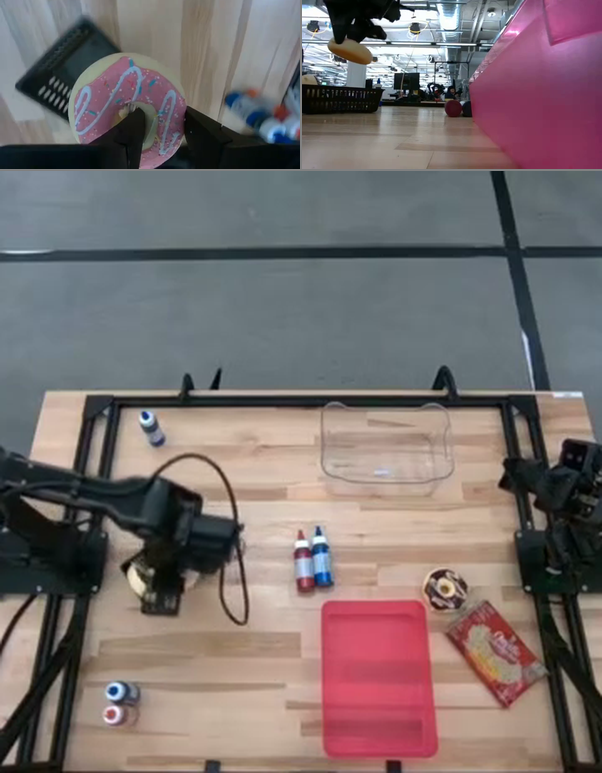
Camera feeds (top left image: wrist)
The z-distance from the camera to the point at (41, 123) is nine inches.
The point at (97, 18) appears at a camera distance of eight inches.
When the point at (137, 83) and the basket at (57, 74) are compared by camera distance, the farther is the basket at (57, 74).
Along the camera's viewing axis, the point at (165, 86) is four inches out.
The point at (41, 123) and the basket at (57, 74) sit about five inches from each other.
From the lens, the point at (40, 126) is about nine inches away.
